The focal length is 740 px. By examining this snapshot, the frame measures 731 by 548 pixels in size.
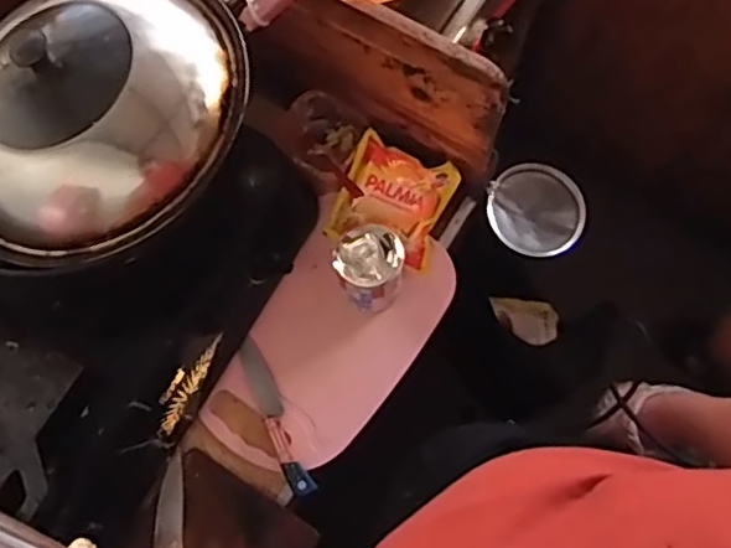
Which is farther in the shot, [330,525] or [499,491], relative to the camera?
[330,525]

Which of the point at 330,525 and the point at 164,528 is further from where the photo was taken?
the point at 330,525

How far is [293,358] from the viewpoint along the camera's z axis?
86.4cm

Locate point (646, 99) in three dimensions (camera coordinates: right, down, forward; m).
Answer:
(0.535, -0.332, 1.402)

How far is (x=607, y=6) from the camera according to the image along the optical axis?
128.0cm

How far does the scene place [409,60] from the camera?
739 mm

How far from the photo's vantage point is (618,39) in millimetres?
1324

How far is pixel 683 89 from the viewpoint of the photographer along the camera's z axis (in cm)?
133.9

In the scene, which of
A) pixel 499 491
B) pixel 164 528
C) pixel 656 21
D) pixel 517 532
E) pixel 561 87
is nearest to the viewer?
pixel 517 532

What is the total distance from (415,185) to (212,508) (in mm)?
436

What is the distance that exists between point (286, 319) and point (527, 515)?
48.5cm

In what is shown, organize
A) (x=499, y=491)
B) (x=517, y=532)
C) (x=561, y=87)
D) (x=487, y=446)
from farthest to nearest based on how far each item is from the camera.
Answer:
(x=561, y=87), (x=487, y=446), (x=499, y=491), (x=517, y=532)

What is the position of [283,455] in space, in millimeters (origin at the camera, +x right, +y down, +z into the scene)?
(-92, 203, 825)

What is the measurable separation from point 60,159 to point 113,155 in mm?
49

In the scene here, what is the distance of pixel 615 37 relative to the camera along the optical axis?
1328mm

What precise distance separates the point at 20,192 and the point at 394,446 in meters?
0.823

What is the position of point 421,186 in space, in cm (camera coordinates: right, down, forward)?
(6.8, -10.5, 88.3)

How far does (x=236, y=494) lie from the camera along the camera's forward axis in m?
0.815

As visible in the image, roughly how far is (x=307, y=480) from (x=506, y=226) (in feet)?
1.196

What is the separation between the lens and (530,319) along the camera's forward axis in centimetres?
114.2

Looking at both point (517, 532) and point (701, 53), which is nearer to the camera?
point (517, 532)

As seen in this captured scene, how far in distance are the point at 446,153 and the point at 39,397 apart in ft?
1.677

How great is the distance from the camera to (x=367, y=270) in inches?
31.70
